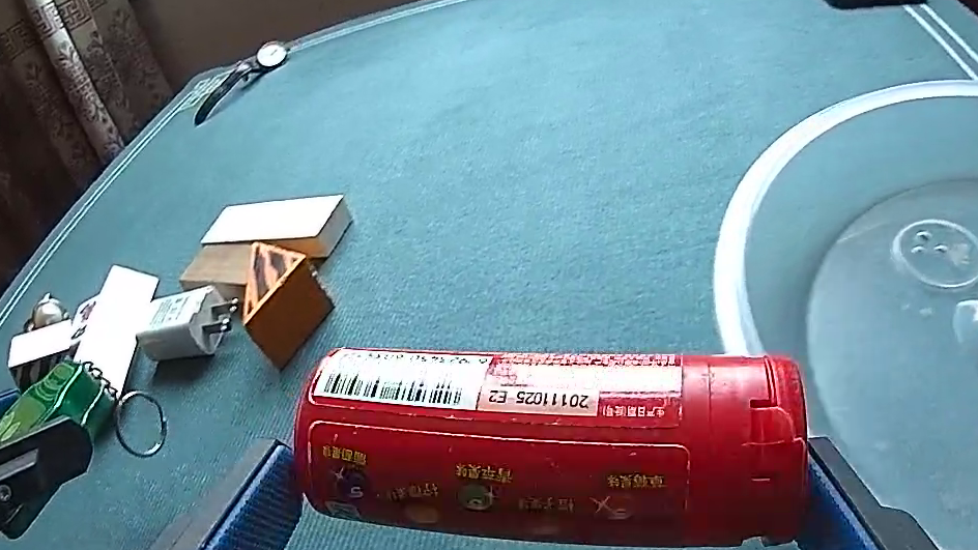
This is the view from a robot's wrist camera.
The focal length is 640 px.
### If a scanner read the photo column by column starting from the left, which would it reach first: the wristwatch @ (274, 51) or the red cylindrical tube?
[A] the red cylindrical tube
[B] the wristwatch
B

### Rotate this image 180 degrees: would the wristwatch then appear higher than the red cylindrical tube?
[A] no
[B] yes
A

### With pixel x growing to the right, is the x of the red cylindrical tube minus the x of the wristwatch positive or negative?
[A] positive
[B] negative
A

### If the two objects were actually the same size, which would look smaller in the image, the red cylindrical tube or the wristwatch?
[A] the wristwatch
[B] the red cylindrical tube
A

### If the photo is rotated 90 degrees clockwise, which ends up farther left: the wristwatch or the red cylindrical tube?
[A] the wristwatch
[B] the red cylindrical tube
B

